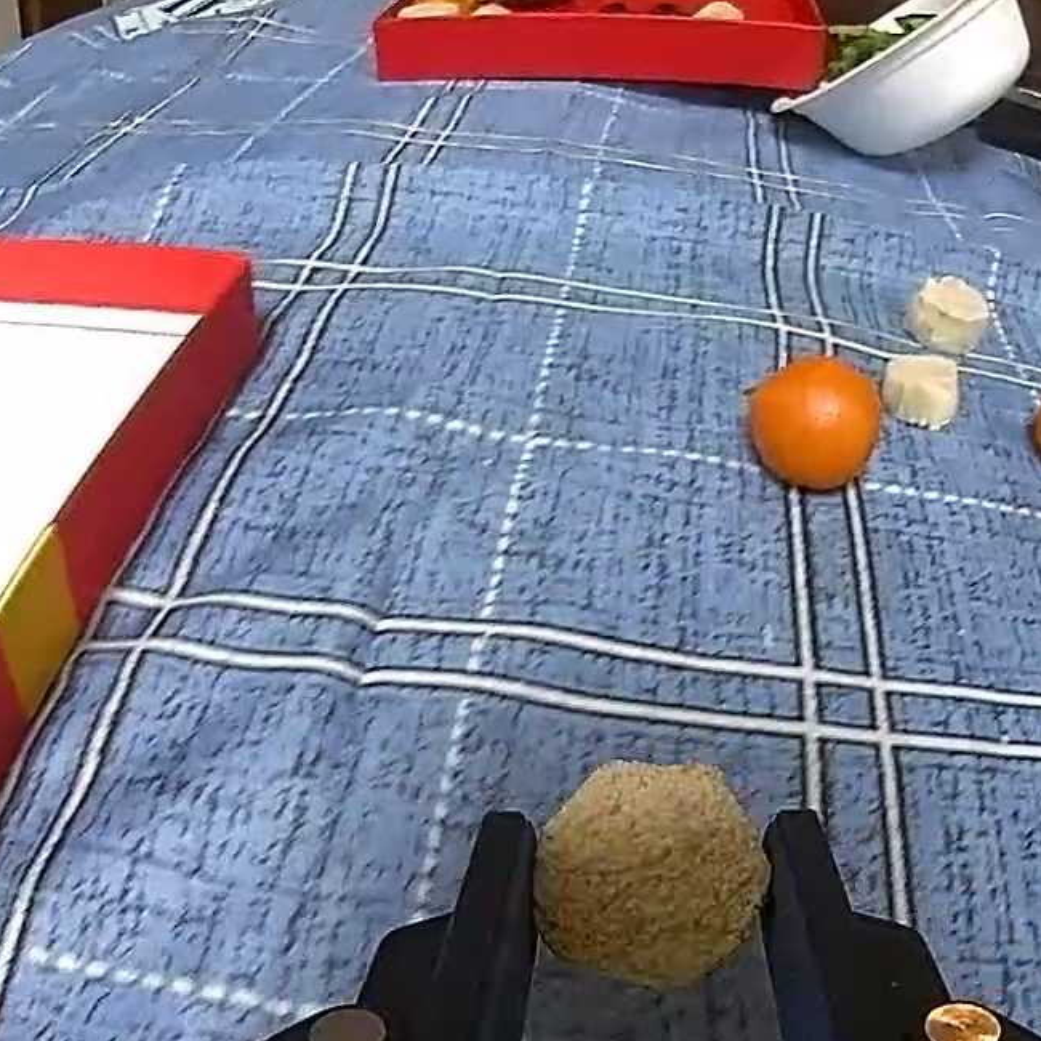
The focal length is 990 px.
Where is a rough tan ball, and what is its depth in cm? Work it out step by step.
Pixel: (654, 862)
Edges: (646, 986), (656, 766)
Apparent size = √((656 - 646)² + (986 - 766)²) = 220 px
Actual size ≈ 2.6 cm
Depth = focal length × actual size / apparent size = 990 × 2.6 / 220 = 11.7 cm
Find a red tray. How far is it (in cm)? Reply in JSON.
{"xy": [779, 53], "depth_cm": 43.2}
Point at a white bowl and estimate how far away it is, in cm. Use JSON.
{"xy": [956, 68], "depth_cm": 37.3}
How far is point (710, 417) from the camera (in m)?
0.263
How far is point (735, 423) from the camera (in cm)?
26.3
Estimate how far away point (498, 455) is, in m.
0.243
